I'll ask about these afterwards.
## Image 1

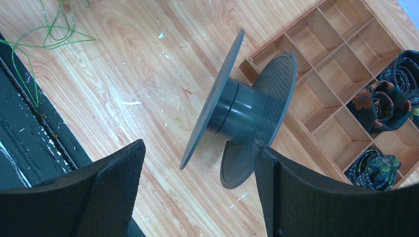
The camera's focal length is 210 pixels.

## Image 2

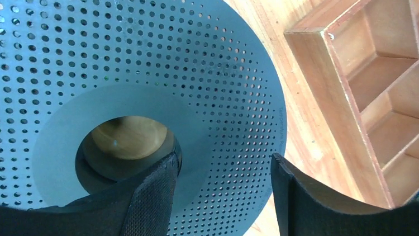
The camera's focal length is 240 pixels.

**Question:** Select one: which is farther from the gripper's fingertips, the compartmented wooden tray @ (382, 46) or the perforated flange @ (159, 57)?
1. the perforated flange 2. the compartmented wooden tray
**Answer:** 2.

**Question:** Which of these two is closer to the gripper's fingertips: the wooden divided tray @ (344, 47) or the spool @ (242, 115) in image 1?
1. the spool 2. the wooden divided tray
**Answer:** 1.

